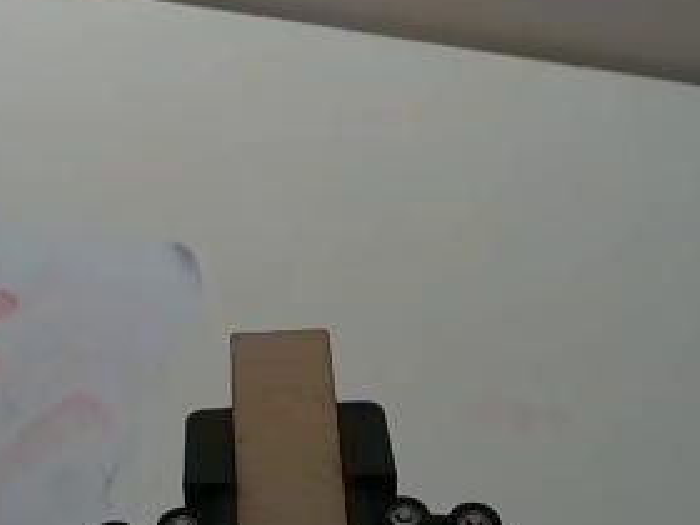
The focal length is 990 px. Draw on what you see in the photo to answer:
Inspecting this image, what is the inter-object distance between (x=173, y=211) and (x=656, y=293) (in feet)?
0.556

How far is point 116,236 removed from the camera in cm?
35.2

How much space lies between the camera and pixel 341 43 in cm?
42.8

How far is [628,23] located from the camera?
15.90 inches

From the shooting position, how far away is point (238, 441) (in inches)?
6.35

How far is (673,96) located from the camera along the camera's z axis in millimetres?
394

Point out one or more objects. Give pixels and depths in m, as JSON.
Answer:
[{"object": "small tan-brown boxy wooden stamp", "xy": [286, 481], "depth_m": 0.157}]

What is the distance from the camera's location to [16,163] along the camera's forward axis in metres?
0.377

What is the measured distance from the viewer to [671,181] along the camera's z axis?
14.32 inches

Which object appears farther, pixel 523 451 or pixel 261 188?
pixel 261 188

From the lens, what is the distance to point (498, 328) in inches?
12.74

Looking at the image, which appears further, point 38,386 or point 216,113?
point 216,113

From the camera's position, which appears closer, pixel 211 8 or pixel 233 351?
pixel 233 351

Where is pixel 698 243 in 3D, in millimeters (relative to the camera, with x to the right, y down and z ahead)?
(117, -7, 345)

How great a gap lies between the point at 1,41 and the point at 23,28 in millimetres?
13

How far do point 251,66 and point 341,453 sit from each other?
0.285 m

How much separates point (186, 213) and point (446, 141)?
104 millimetres

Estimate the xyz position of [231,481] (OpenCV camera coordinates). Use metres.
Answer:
(-0.019, 0.034, 0.155)
